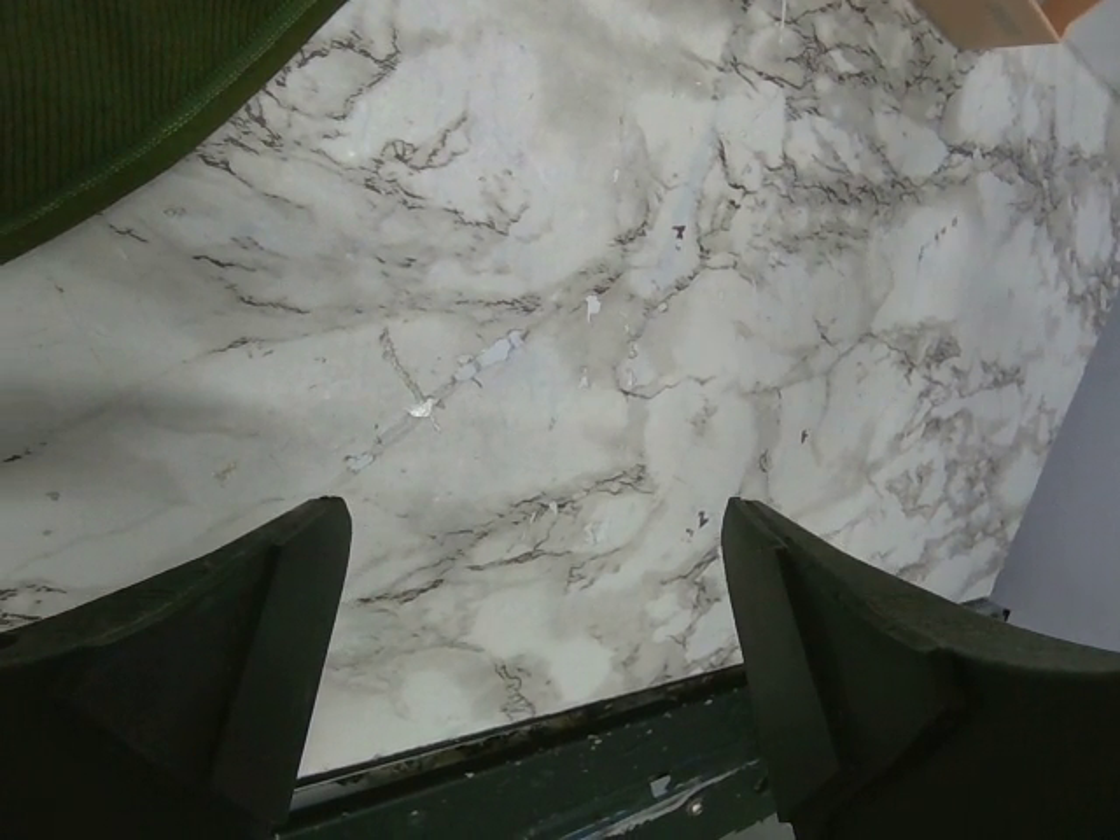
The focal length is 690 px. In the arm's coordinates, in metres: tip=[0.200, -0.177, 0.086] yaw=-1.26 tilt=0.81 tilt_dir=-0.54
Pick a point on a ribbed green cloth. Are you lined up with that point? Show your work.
Ribbed green cloth: pixel (114, 86)
Where the gripper would land, going straight down: (385, 417)
Gap right in the image ≈ -0.053 m
Gap up in the image ≈ 0.086 m
Image right, in the arm's axes = (cos(yaw), sin(yaw)) = (cos(-1.26), sin(-1.26)) = (0.306, -0.952)
Image up, in the arm's axes = (-sin(yaw), cos(yaw)) = (0.952, 0.306)
Move = gap right × image right + gap up × image up = -0.053 × (0.306, -0.952) + 0.086 × (0.952, 0.306) = (0.066, 0.077) m
New position = tip + move = (0.200, -0.177) + (0.066, 0.077) = (0.266, -0.100) m
Distance to move = √(0.066² + 0.077²) = 0.101 m
Lined up (within 0.02 m)? 0.101 ≥ 0.02, so no
